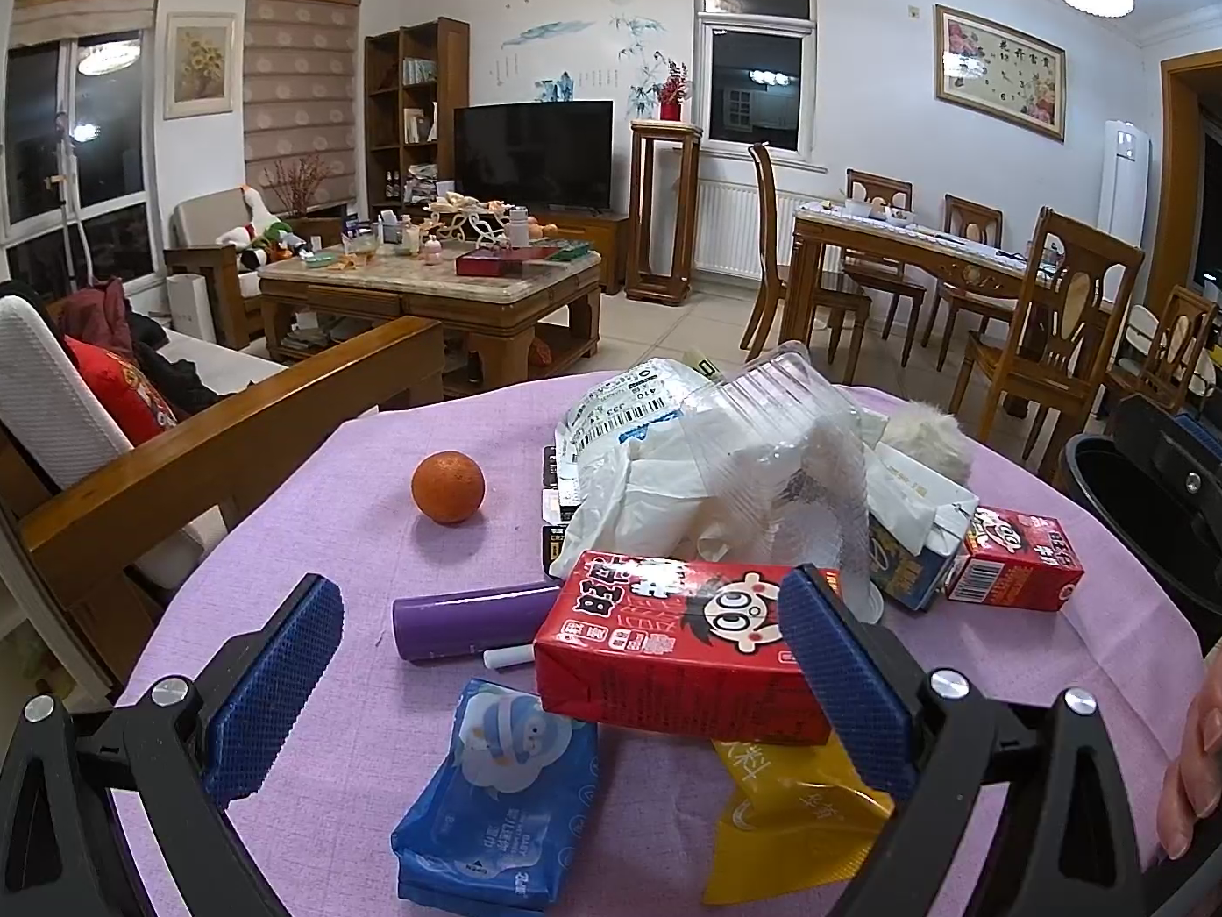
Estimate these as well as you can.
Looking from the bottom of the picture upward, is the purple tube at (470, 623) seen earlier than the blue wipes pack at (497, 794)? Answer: No.
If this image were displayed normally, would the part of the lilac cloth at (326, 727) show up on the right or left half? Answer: Left.
